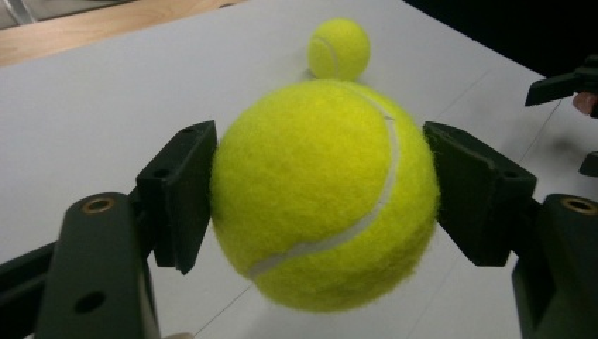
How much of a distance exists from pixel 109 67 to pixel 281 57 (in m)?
0.180

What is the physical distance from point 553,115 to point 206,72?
42.5cm

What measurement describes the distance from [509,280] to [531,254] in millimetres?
207

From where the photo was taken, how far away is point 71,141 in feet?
0.784

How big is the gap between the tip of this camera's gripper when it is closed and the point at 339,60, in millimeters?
218

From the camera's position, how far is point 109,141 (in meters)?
0.246

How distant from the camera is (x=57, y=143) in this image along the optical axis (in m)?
0.236

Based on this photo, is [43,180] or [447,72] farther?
[447,72]

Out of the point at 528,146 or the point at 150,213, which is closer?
the point at 150,213

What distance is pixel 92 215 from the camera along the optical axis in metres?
0.067

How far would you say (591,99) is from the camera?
28.4 cm

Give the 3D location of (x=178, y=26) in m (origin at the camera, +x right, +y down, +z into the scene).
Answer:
(-0.144, -0.171, 0.364)

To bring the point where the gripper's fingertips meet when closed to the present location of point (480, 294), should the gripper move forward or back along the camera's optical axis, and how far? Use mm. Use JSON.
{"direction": "forward", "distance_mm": 114}

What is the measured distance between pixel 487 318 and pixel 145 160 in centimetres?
27.8

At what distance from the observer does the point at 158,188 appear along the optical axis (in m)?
0.070

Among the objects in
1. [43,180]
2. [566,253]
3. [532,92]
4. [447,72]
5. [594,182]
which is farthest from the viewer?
[447,72]

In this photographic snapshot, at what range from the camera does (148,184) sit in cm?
7.0

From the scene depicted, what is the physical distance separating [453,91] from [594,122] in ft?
0.607

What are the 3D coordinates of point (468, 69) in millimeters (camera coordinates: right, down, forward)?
(235, -137, 419)

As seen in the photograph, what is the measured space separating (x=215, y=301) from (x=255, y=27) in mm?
333

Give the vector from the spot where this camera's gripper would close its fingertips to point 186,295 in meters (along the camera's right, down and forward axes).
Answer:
(-0.073, 0.082, 0.079)

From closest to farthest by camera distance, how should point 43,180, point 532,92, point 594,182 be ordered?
point 43,180
point 532,92
point 594,182

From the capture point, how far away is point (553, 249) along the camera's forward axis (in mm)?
61

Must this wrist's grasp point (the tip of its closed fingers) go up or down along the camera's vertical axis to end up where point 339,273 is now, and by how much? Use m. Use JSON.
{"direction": "down", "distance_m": 0.025}

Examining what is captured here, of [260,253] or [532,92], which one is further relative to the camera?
[532,92]

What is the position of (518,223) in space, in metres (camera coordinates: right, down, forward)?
(0.054, 0.013, 0.075)

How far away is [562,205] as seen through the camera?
6.9 centimetres
